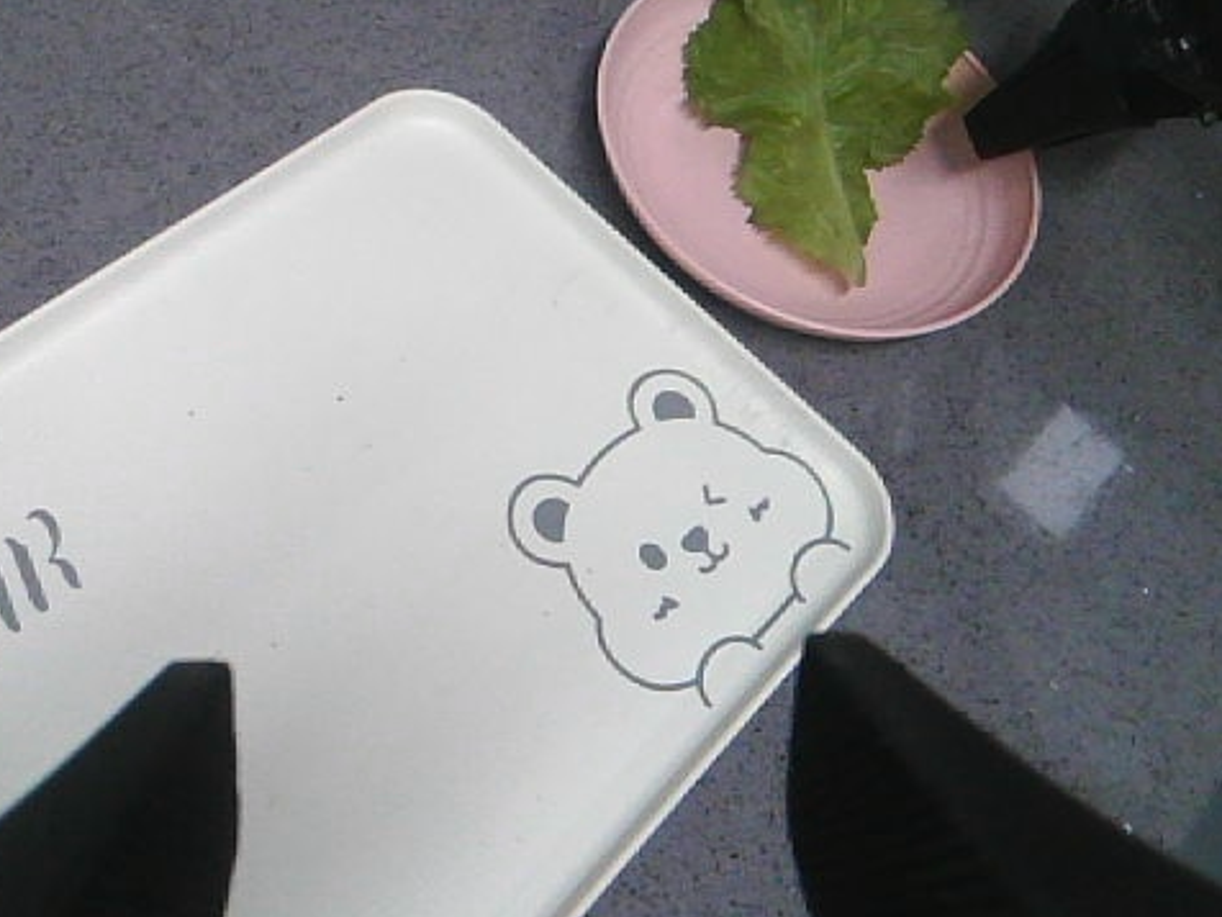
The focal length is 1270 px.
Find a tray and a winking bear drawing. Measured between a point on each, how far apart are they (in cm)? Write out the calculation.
Tray: pixel (386, 440), depth ≈ 45.4 cm
Winking bear drawing: pixel (686, 535), depth ≈ 46.3 cm
Offset in the image plane ≈ 11.4 cm
Depth offset = 46.3 - 45.4 = 0.9 cm
Total distance = √(offset in the image plane² + depth offset²) = √(11.4² + 0.9²) = 11.4 cm
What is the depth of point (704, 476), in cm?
47.5
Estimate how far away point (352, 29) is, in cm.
54.8
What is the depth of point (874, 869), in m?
0.10
